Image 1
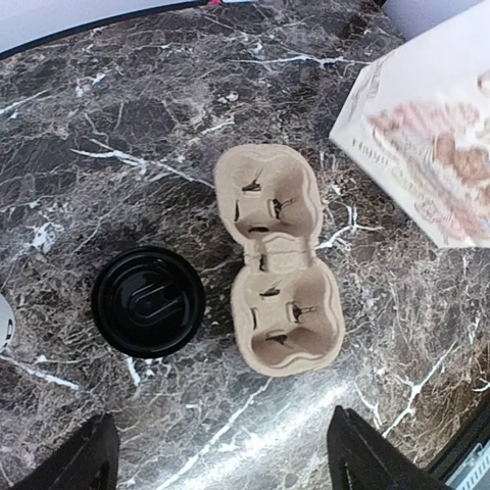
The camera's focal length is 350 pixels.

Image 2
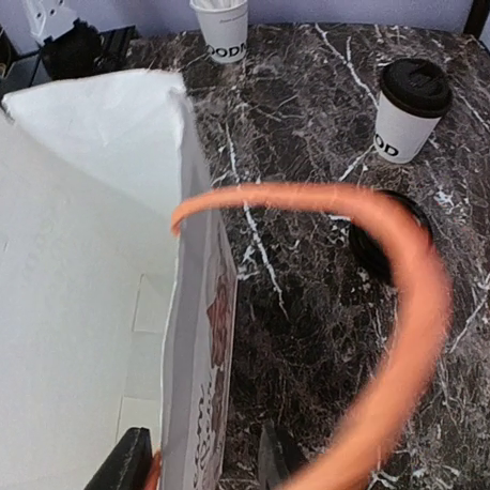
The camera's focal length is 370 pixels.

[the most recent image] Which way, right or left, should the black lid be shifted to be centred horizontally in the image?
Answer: left
